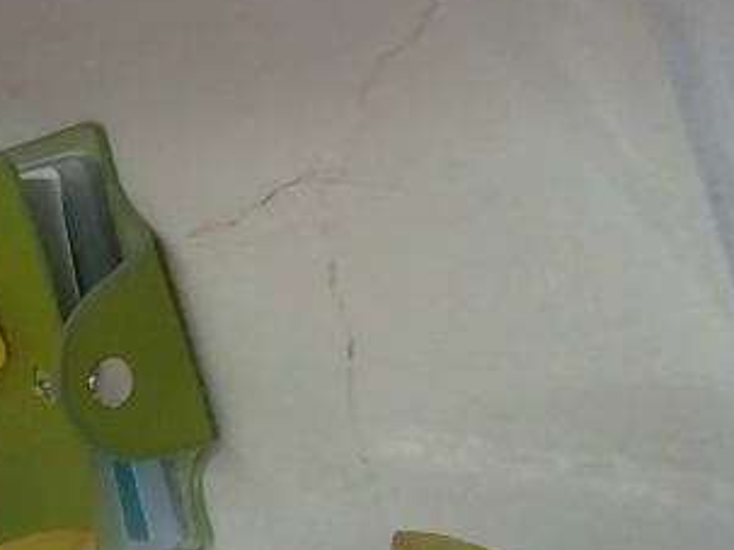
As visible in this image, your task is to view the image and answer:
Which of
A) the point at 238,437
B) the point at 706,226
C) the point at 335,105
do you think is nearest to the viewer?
the point at 706,226

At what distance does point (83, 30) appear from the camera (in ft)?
0.674

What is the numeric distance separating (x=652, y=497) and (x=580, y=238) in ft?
0.148

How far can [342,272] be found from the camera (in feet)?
0.613

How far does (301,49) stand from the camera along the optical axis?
0.583 feet

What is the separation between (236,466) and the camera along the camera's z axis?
0.709 feet

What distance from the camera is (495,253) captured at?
0.169 metres

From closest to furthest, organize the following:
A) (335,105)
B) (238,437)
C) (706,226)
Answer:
(706,226)
(335,105)
(238,437)

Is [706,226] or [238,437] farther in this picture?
[238,437]

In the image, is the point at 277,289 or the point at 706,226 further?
the point at 277,289

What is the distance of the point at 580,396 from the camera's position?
0.169m

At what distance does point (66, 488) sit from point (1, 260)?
2.28 inches

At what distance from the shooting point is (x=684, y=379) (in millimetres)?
159

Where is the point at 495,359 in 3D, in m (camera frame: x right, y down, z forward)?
(0.022, 0.015, 0.175)

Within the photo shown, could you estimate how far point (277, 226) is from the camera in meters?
0.192

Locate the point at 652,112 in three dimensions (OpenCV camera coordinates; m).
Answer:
(0.042, -0.025, 0.150)

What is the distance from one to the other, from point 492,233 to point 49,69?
0.113 m

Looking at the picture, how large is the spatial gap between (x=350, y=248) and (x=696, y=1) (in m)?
0.074

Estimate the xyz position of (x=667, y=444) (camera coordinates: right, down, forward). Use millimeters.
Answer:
(48, 27, 163)

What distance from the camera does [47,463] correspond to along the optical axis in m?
0.226

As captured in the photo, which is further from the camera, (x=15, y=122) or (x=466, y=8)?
(x=15, y=122)

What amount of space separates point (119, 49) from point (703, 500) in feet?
0.466

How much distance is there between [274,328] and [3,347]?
7.0cm
